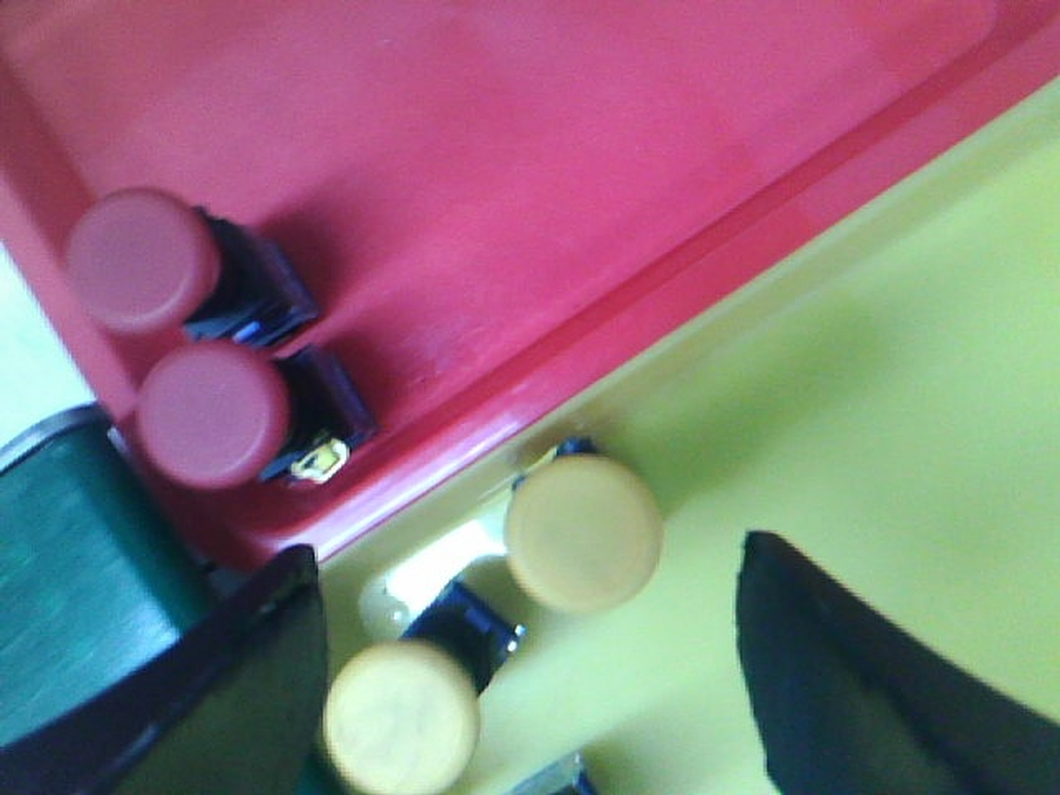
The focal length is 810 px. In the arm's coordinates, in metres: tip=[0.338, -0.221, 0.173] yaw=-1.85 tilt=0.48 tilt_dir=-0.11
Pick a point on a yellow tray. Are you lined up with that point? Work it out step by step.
Yellow tray: at (858, 406)
Where the gripper would land: (573, 550)
Error right in the image ≈ 0.088 m
Error up in the image ≈ 0.038 m
Image right, in the arm's axes = (cos(yaw), sin(yaw)) = (cos(-1.85), sin(-1.85)) = (-0.276, -0.961)
Image up, in the arm's axes = (-sin(yaw), cos(yaw)) = (0.961, -0.276)
Move = error right * image right + error up * image up = 0.088 * (-0.276, -0.961) + 0.038 * (0.961, -0.276) = (0.012, -0.095) m
Goal = tip + move = (0.338, -0.221) + (0.012, -0.095) = (0.350, -0.316) m
Length of the move = sqrt(0.012^2 + (-0.095)^2) = 0.096 m
Lined up (within 0.02 m)? 0.096 >= 0.02, so no
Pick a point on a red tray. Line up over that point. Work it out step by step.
Red tray: at (509, 191)
Where the gripper would land: (573, 550)
Error right in the image ≈ -0.021 m
Error up in the image ≈ 0.114 m
Image right, in the arm's axes = (cos(yaw), sin(yaw)) = (cos(-1.85), sin(-1.85)) = (-0.276, -0.961)
Image up, in the arm's axes = (-sin(yaw), cos(yaw)) = (0.961, -0.276)
Move = error right * image right + error up * image up = -0.021 * (-0.276, -0.961) + 0.114 * (0.961, -0.276) = (0.115, -0.011) m
Goal = tip + move = (0.338, -0.221) + (0.115, -0.011) = (0.453, -0.232) m
Length of the move = sqrt(0.115^2 + (-0.011)^2) = 0.116 m
Already lined up (within 0.02 m)? 0.116 >= 0.02, so no
